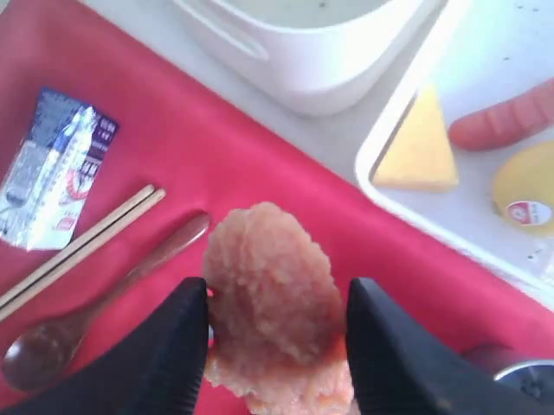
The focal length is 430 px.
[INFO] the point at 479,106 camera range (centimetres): 29.8
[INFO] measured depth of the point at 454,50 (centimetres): 30.5
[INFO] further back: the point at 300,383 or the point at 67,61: point at 67,61
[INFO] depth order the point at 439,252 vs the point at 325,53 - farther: point at 439,252
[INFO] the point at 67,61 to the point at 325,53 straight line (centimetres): 23.4
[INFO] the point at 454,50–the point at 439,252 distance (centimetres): 14.3
